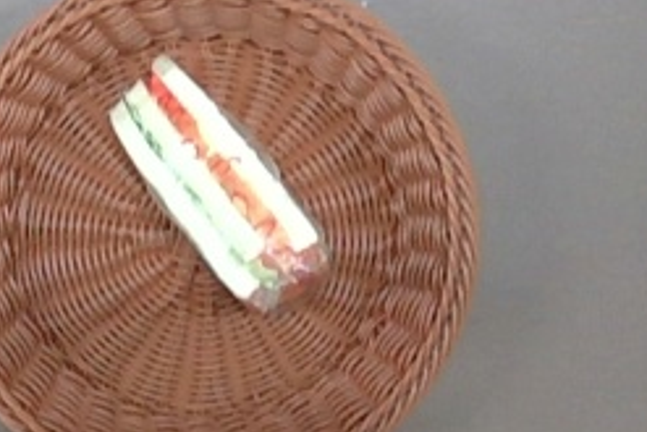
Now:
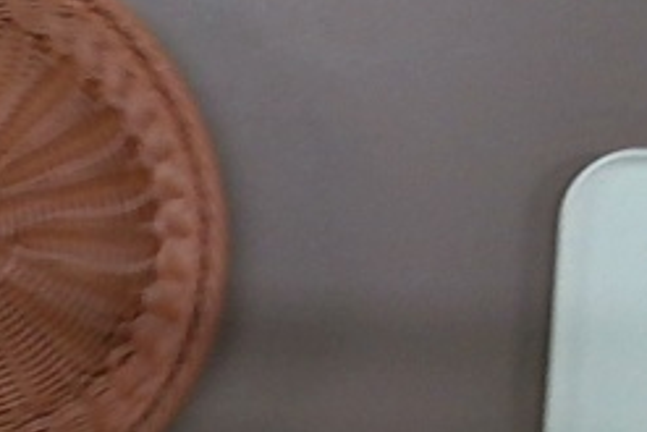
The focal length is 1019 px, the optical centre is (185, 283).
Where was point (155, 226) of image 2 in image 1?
[394, 207]
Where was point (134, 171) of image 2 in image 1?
[372, 161]
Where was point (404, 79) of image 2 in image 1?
[595, 56]
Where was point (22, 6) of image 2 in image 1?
[265, 27]
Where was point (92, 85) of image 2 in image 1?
[329, 89]
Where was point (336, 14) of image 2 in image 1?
[531, 5]
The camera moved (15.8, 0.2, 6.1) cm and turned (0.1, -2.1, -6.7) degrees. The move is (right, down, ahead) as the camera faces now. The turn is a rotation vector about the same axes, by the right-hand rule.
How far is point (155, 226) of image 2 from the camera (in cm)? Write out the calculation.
Match in image 1: (394, 207)
Lens distortion: small
Corrected for the turn = (394, 207) rotated by (-0.1, 2.1, 6.7) degrees = (441, 235)
Shift in x = 441 - 155 = 286 px
Pixels from centre = 441 - 185 = 256 px
Depth = (focal length * move right - pixels from centre * move ahead) / shift = (1019 * 15.8 - 256 * 6.1) / 286 = (16100.2 - 1561.6) / 286 = 14538.6 / 286 = 50.8 cm
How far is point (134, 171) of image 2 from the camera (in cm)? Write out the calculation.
Match in image 1: (372, 161)
Lens distortion: small
Corrected for the turn = (372, 161) rotated by (-0.1, 2.1, 6.7) degrees = (424, 187)
Shift in x = 424 - 134 = 290 px
Pixels from centre = 424 - 185 = 239 px
Depth = (focal length * move right - pixels from centre * move ahead) / shift = (1019 * 15.8 - 239 * 6.1) / 290 = (16100.2 - 1457.9) / 290 = 14642.3 / 290 = 50.5 cm
